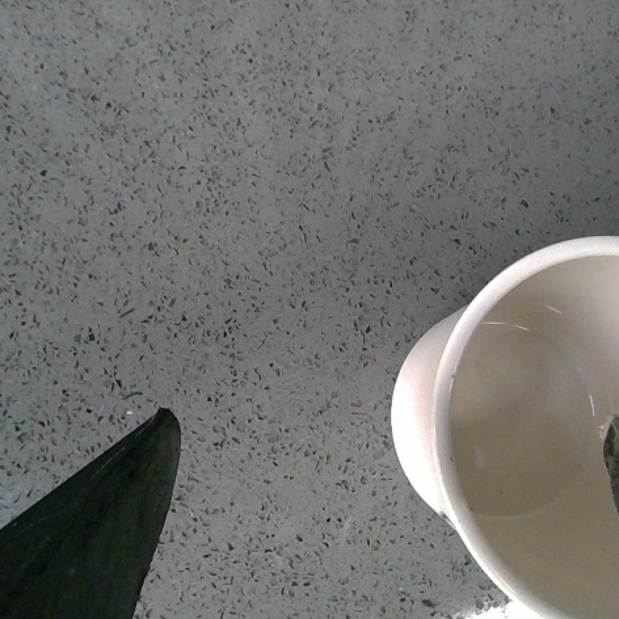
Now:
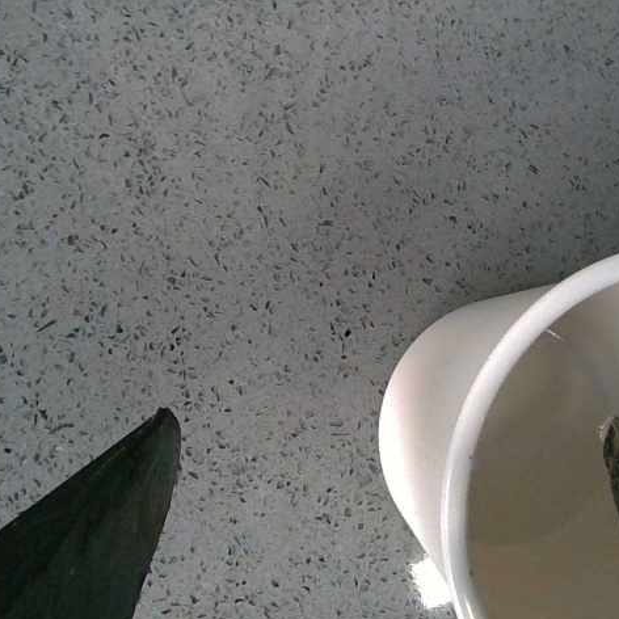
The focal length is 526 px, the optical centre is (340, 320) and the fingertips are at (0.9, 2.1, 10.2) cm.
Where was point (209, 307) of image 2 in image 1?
[256, 304]
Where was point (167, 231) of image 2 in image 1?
[226, 242]
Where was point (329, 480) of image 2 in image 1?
[349, 452]
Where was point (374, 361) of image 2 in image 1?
[389, 354]
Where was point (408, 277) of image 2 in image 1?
[419, 286]
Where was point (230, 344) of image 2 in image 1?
[271, 334]
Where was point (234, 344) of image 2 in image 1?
[275, 334]
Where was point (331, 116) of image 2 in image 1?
[360, 157]
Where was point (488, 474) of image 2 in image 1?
[481, 455]
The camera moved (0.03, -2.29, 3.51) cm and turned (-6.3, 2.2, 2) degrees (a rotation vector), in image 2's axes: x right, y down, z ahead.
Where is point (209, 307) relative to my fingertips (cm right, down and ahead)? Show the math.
Same point in image 1: (256, 304)
Lens distortion: small
Without the rotation = (256, 304) rotated by (6.3, -2.2, -2) degrees = (233, 249)
Shift in y = 249 - 307 = -58 px
Pixels from centre = 249 - 320 = -71 px
Depth = (focal length * move down - pixels from centre * move ahead) / shift = (526 * (-2.29) - (-71) * 3.51) / (-58) = (-1204.54 - (-249.21)) / (-58) = -955.33 / (-58) = 16.5 cm
Right of the camera = (x - centre x) * depth / focal length = (209 - 340) * 16.5 / 526 = -4.1 cm
Down from the camera = (y - centre y) * depth / focal length = (307 - 320) * 16.5 / 526 = -0.4 cm
From the fingertips = (right, down, depth) - fingertips = (-4.1, -0.4, 16.5) - (0.9, 2.1, 10.2) = (-5.0, -2.5, 6.3) cm
Between the fingers? no
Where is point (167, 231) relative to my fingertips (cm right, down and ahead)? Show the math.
Same point in image 1: (226, 242)
Lens distortion: small
Without the rotation = (226, 242) rotated by (6.3, -2.2, -2) degrees = (198, 185)
Shift in y = 185 - 231 = -46 px
Pixels from centre = 185 - 320 = -135 px
Depth = (focal length * move down - pixels from centre * move ahead) / shift = (526 * (-2.29) - (-135) * 3.51) / (-46) = (-1204.54 - (-473.85)) / (-46) = -730.69 / (-46) = 15.9 cm
Right of the camera = (x - centre x) * depth / focal length = (167 - 340) * 15.9 / 526 = -5.2 cm
Down from the camera = (y - centre y) * depth / focal length = (231 - 320) * 15.9 / 526 = -2.7 cm
From the fingertips = (right, down, depth) - fingertips = (-5.2, -2.7, 15.9) - (0.9, 2.1, 10.2) = (-6.1, -4.8, 5.7) cm
Between the fingers? no
